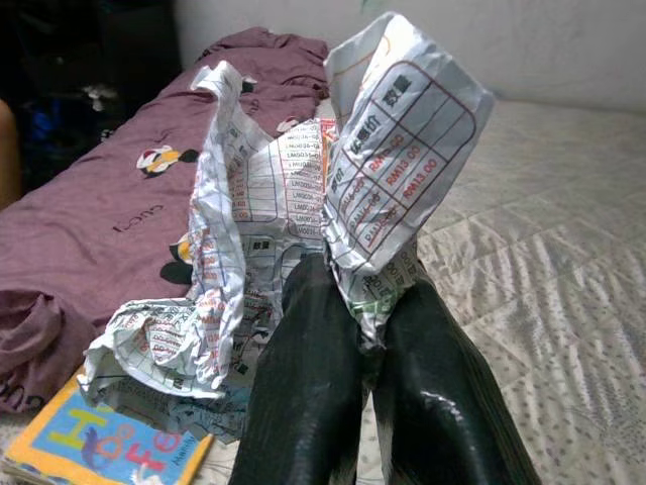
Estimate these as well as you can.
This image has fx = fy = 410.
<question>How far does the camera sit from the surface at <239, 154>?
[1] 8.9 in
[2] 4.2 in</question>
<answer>2</answer>
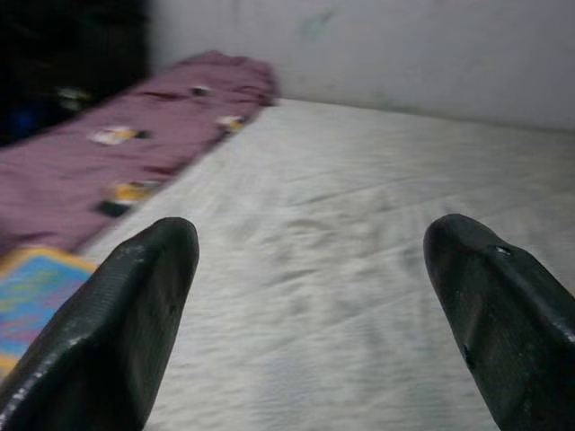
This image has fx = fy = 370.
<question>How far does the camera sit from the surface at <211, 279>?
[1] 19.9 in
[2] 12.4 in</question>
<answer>1</answer>
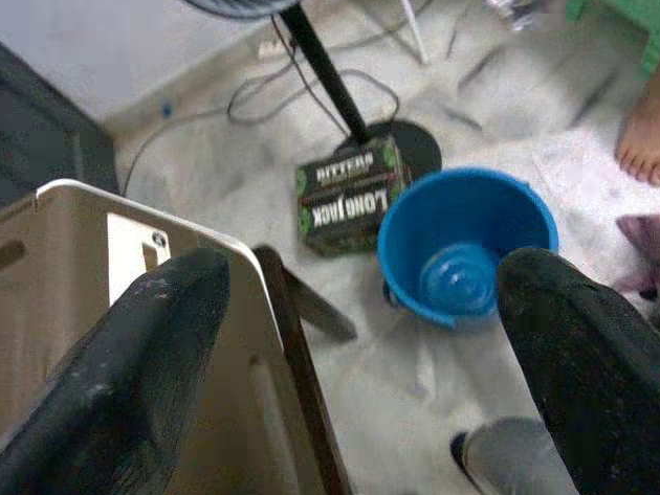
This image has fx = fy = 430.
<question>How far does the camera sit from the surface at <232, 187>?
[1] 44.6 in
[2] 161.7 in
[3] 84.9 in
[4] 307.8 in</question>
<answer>1</answer>
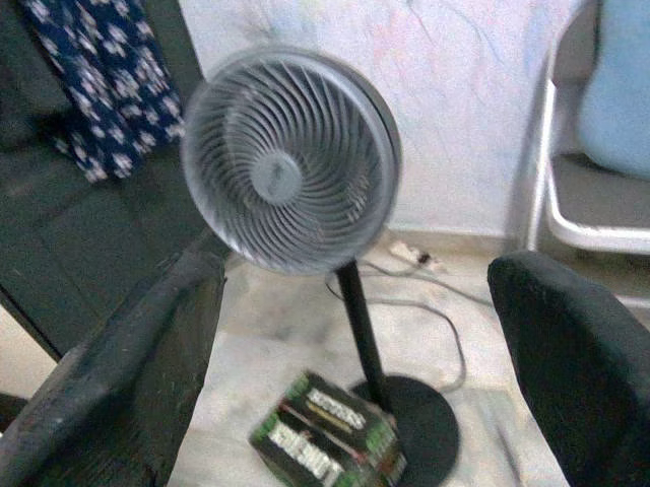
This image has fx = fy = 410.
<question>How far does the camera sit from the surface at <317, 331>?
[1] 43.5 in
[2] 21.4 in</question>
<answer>1</answer>
